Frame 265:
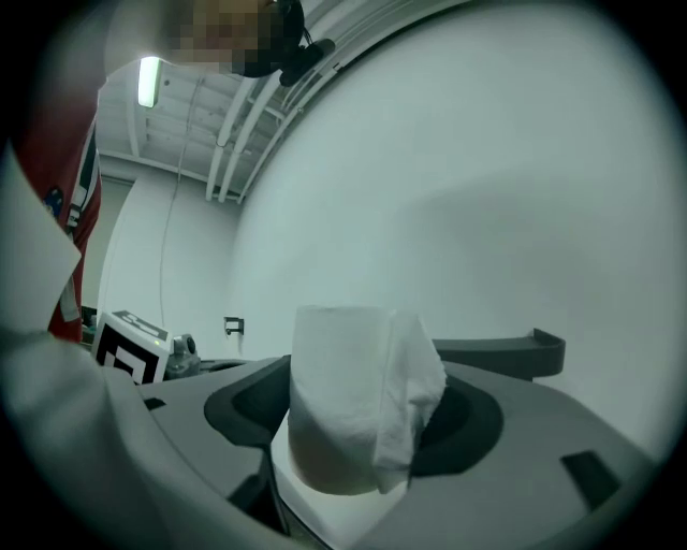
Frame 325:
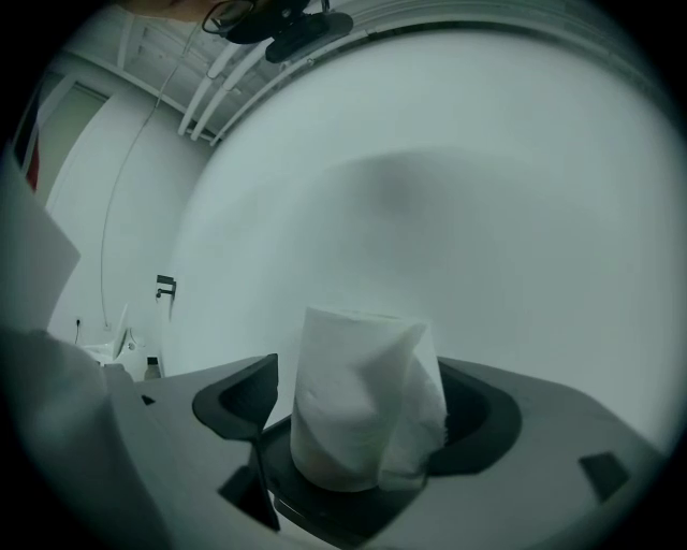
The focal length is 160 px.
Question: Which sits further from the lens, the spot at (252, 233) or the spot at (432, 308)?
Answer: the spot at (252, 233)

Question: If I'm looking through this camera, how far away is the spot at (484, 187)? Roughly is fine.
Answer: 11 cm

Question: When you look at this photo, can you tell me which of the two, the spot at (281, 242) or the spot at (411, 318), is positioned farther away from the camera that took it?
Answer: the spot at (281, 242)

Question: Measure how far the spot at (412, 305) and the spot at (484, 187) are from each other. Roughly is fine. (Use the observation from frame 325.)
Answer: 12 cm

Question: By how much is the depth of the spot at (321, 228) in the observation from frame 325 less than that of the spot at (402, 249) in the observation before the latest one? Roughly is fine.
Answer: 7 cm

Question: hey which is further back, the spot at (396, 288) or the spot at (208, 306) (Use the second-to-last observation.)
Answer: the spot at (208, 306)

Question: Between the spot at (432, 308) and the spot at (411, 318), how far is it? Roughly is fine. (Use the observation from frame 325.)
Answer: 2 cm

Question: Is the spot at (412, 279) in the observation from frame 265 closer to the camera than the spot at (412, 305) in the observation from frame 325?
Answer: no

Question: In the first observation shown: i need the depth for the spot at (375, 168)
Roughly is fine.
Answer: 33 cm

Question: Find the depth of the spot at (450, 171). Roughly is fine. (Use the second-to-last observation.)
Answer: 21 cm

